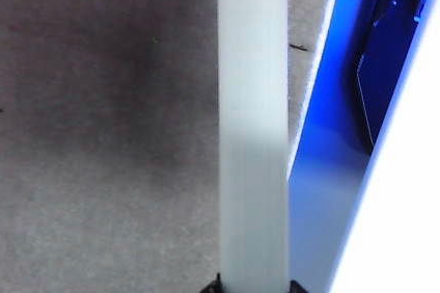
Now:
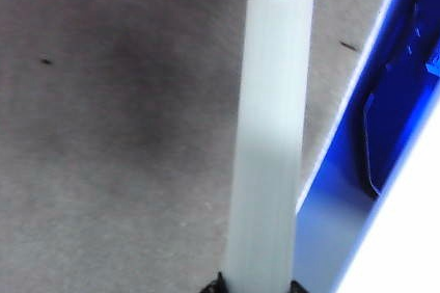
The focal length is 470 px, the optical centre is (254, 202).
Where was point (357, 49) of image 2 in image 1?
[308, 49]
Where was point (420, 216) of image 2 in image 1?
[401, 211]
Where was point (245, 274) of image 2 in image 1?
moved
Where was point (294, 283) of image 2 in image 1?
on the gripper
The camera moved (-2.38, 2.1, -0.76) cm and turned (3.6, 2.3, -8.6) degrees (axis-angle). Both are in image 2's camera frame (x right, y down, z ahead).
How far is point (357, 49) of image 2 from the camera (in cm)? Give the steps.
Match in image 1: (308, 49)
Lens distortion: small
Corrected for the turn = (308, 49) rotated by (-3.6, -2.3, 8.6) degrees = (308, 90)
Shift in x = 308 - 357 = -49 px
Pixels from centre = 308 - 254 = 54 px
Depth = (focal length * move right - pixels from centre * move ahead) / shift = (470 * (-2.38) - 54 * (-0.76)) / (-49) = (-1118.6 - (-41.04)) / (-49) = -1077.56 / (-49) = 22.0 cm
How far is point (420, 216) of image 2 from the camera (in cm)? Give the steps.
Match in image 1: (401, 211)
Lens distortion: small
Corrected for the turn = (401, 211) rotated by (-3.6, -2.3, 8.6) degrees = (376, 261)
Shift in y = 261 - 216 = 45 px
Pixels from centre = 261 - 202 = 59 px
Depth = (focal length * move down - pixels from centre * move ahead) / shift = (470 * 2.1 - 59 * (-0.76)) / 45 = (987 - (-44.84)) / 45 = 1031.84 / 45 = 22.9 cm
